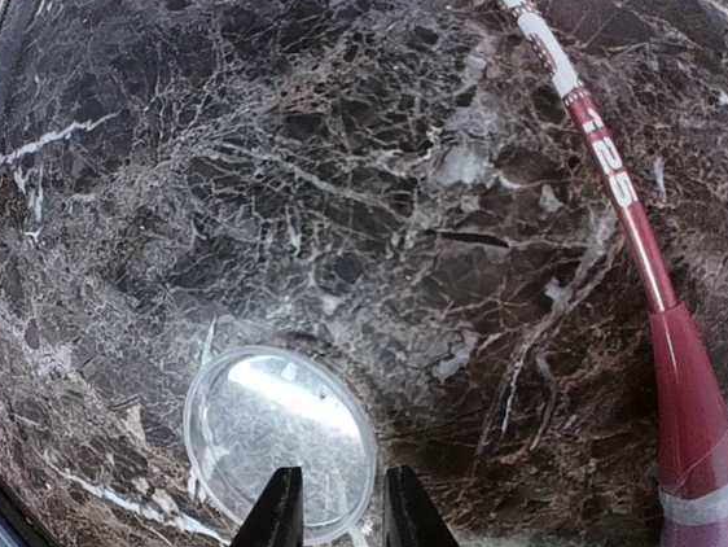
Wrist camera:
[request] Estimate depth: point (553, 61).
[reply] approx. 9.1 centimetres
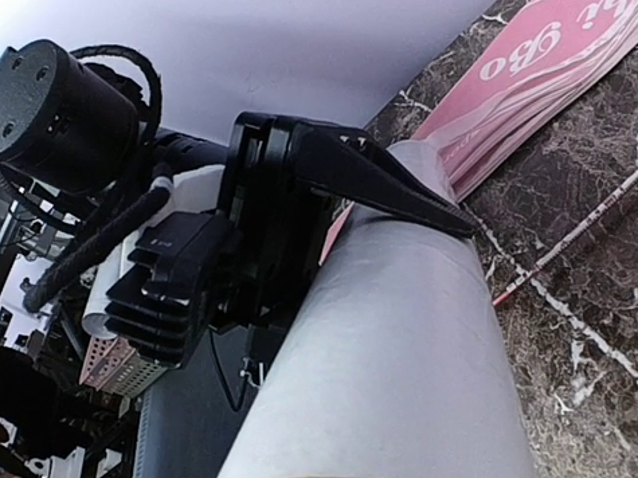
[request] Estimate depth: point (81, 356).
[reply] approx. 320.6 centimetres
